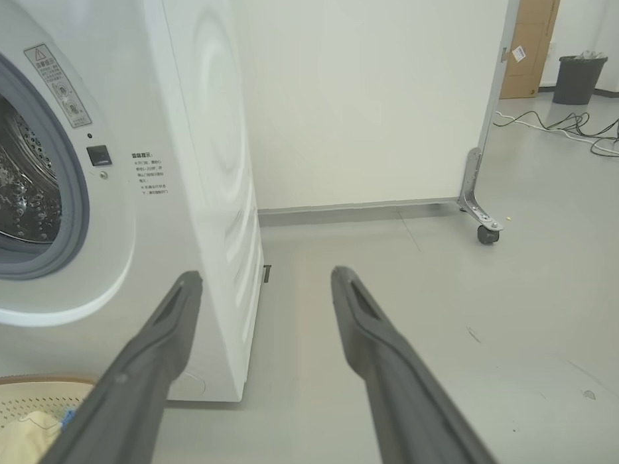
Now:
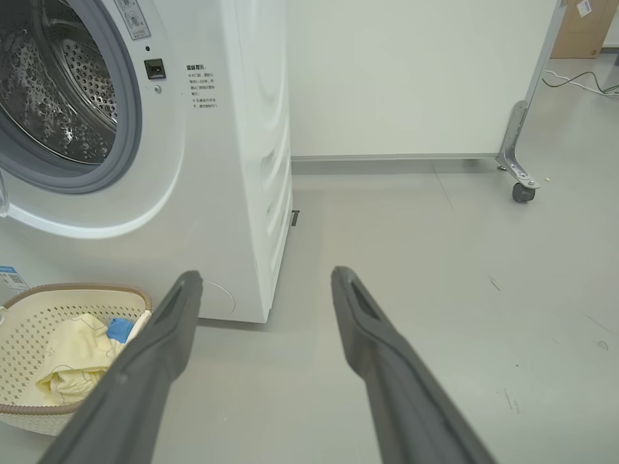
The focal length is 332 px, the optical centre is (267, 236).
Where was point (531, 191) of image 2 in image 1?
[495, 233]
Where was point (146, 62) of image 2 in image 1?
[89, 149]
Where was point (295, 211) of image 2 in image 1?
[267, 266]
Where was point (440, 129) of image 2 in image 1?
[401, 177]
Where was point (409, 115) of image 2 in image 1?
[371, 166]
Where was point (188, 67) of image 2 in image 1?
[133, 156]
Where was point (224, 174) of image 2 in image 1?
[181, 255]
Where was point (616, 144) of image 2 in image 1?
[567, 179]
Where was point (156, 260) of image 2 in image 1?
[114, 345]
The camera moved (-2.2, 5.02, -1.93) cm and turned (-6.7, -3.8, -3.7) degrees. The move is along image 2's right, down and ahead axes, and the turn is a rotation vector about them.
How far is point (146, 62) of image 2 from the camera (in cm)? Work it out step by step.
In image 1: (89, 149)
Lens distortion: small
Corrected for the turn = (89, 149) rotated by (6.7, 3.8, 3.7) degrees = (117, 99)
Disparity in y = 99 - 62 = 37 px
Pixels from centre = 99 - 236 = -137 px
Depth = (focal length * move down - pixels from centre * move ahead) / disparity = (332 * 5.02 - (-137) * (-1.93)) / 37 = (1666.64 - 264.41) / 37 = 1402.23 / 37 = 37.9 cm
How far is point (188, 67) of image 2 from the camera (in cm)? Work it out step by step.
In image 1: (133, 156)
Lens distortion: small
Corrected for the turn = (133, 156) rotated by (6.7, 3.8, 3.7) degrees = (160, 108)
Disparity in y = 108 - 67 = 41 px
Pixels from centre = 108 - 236 = -128 px
Depth = (focal length * move down - pixels from centre * move ahead) / disparity = (332 * 5.02 - (-128) * (-1.93)) / 41 = (1666.64 - 247.04) / 41 = 1419.6 / 41 = 34.6 cm
